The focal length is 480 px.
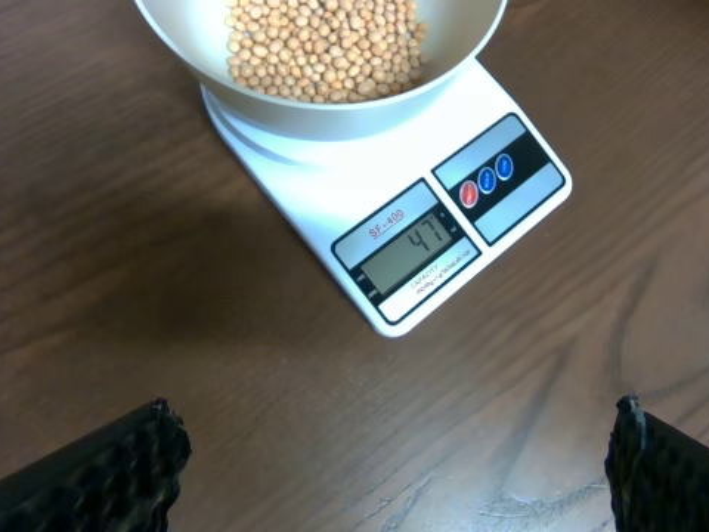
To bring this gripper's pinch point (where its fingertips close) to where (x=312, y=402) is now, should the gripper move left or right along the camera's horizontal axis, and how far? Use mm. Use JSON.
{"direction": "left", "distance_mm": 31}

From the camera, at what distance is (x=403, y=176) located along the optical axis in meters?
0.270

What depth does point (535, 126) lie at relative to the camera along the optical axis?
309 mm

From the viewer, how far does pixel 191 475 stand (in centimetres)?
25.2

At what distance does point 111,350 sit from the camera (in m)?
0.265

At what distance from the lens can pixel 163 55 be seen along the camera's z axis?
30.9 cm

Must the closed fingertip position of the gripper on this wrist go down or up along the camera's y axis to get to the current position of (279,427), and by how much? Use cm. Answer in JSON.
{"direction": "down", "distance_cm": 5.2}

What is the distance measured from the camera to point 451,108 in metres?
0.281

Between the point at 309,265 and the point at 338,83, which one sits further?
the point at 309,265

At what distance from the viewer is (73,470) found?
74 mm

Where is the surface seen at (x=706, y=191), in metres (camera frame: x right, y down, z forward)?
(0.240, -0.051, 0.303)

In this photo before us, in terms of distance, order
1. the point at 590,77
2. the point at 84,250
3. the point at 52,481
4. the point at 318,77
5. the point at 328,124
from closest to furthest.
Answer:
the point at 52,481 → the point at 328,124 → the point at 318,77 → the point at 84,250 → the point at 590,77

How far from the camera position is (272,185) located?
0.265 metres

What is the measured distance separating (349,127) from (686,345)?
0.800ft

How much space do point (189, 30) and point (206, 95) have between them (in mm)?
33

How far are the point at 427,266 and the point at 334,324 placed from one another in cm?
6.2

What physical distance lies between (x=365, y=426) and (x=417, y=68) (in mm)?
199

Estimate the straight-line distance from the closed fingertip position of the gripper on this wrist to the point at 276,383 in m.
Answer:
0.179

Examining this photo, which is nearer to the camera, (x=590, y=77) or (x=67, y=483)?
(x=67, y=483)

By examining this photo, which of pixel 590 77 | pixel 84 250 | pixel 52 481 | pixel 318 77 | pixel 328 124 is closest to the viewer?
pixel 52 481

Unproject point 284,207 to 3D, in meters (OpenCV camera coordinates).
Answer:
(-0.037, -0.031, 0.263)

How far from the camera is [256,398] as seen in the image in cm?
26.2

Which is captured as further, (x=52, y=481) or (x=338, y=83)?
(x=338, y=83)

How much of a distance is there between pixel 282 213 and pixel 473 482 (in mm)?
185

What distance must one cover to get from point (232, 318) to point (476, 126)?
17.9cm

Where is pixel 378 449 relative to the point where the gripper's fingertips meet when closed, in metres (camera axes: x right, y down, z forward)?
(0.005, 0.065, 0.163)

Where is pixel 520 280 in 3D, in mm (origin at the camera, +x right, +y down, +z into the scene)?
(101, 9, 283)
